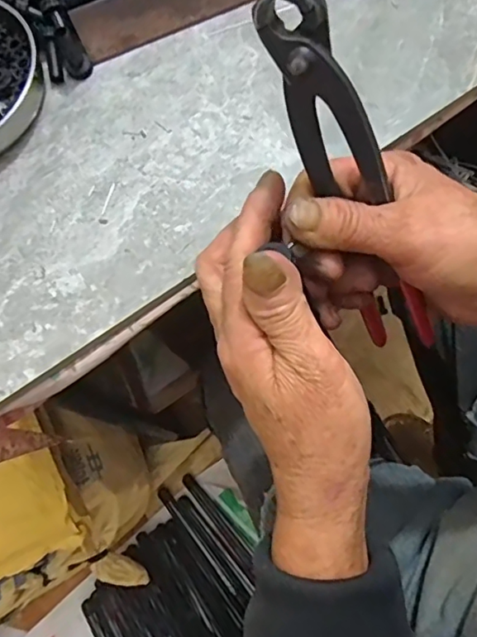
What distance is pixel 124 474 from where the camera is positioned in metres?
0.908

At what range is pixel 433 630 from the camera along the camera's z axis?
352 millimetres

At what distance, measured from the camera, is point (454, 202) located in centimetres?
22.0

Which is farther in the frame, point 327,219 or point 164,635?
point 164,635

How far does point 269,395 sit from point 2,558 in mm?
667

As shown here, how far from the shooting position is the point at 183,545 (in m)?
1.022

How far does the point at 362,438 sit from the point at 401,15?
317mm

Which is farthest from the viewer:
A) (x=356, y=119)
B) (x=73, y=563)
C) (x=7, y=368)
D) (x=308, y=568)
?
(x=73, y=563)

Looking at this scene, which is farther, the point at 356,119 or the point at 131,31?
the point at 131,31

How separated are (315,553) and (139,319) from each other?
0.555 feet

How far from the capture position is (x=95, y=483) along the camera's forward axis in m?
0.885

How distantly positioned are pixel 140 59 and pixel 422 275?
0.907ft

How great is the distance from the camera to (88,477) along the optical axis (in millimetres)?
856

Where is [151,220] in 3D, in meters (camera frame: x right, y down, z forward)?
(-0.056, -0.063, 0.337)

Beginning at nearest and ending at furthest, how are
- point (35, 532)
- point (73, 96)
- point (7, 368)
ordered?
point (7, 368), point (73, 96), point (35, 532)

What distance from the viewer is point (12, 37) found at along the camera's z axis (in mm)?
377

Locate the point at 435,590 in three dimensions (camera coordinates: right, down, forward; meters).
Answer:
(0.135, 0.185, 0.365)

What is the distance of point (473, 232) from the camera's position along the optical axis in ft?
0.702

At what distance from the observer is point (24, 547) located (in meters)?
0.741

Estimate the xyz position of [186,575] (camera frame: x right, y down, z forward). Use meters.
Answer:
(-0.095, 0.472, 1.004)

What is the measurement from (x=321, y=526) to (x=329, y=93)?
0.178m

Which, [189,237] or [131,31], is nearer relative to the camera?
[189,237]

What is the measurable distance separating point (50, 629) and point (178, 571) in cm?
25.8
